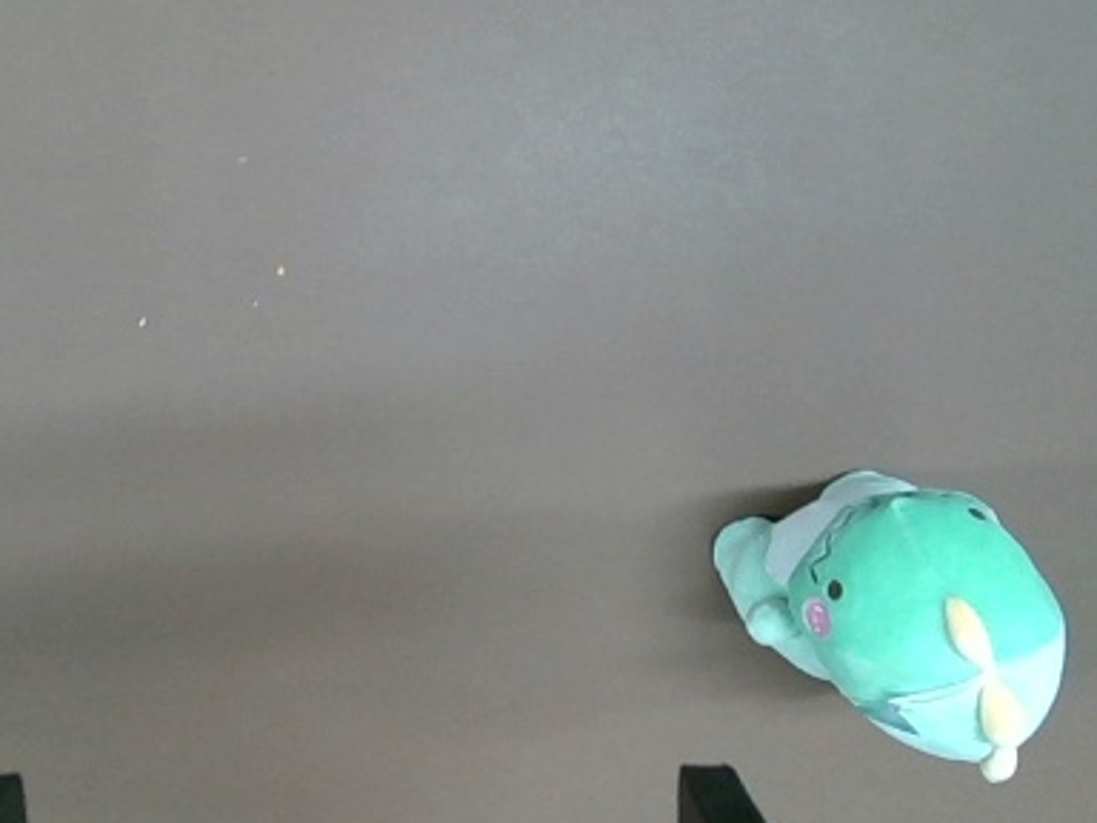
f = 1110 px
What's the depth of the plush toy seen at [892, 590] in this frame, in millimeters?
It's roughly 444 mm from the lens.
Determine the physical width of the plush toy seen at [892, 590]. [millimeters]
About 99 mm, judging by the image.
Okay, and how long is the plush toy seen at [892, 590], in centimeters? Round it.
15 cm.
